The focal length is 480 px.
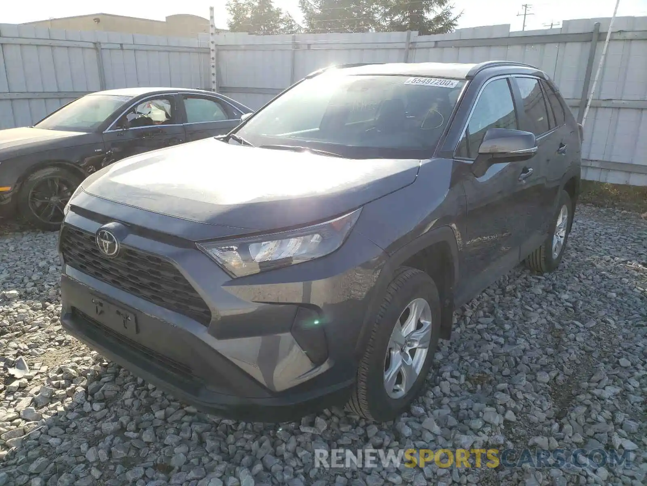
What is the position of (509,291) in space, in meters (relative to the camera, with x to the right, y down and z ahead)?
(1.68, 0.44, 4.36)

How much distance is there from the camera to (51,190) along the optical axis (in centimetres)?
575

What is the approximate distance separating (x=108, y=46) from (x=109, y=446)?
10.2 m

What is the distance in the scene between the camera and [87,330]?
2.48 m

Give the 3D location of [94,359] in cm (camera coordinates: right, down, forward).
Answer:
(-148, 75, 312)

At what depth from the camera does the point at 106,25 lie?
83.6 ft

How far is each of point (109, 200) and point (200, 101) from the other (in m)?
5.09

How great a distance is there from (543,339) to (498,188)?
4.20 feet

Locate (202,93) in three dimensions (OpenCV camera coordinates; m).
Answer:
(-1.76, -2.17, 7.05)

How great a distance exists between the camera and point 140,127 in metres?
6.34

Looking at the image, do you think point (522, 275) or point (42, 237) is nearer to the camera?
point (522, 275)

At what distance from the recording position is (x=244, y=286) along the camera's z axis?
75.6 inches

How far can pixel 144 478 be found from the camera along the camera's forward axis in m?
2.22

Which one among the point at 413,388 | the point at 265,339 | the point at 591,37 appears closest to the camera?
the point at 265,339

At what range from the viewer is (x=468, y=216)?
9.14 feet

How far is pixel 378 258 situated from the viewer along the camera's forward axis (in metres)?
2.13

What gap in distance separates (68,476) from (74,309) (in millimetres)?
814

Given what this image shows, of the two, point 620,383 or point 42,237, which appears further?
point 42,237

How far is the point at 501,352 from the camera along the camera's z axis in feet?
11.0

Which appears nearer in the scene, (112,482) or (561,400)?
(112,482)

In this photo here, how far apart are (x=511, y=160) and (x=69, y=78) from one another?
991 centimetres

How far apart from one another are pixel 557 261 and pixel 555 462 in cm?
286

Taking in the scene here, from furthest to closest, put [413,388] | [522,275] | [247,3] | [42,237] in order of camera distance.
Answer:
[247,3]
[42,237]
[522,275]
[413,388]
